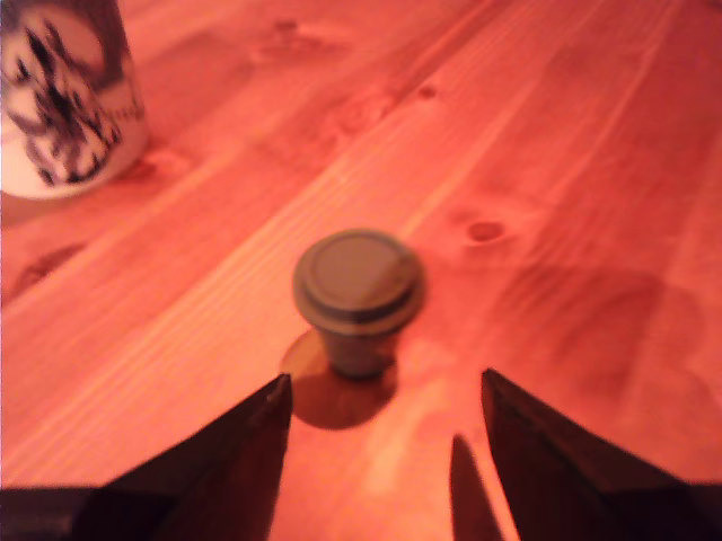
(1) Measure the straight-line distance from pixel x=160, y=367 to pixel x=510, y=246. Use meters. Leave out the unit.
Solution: 0.131
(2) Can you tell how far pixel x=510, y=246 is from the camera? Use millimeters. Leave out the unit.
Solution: 196
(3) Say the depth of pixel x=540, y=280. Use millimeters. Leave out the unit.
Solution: 185
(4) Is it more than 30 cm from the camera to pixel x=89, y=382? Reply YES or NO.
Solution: NO
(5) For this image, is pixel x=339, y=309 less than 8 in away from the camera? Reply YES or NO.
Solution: YES
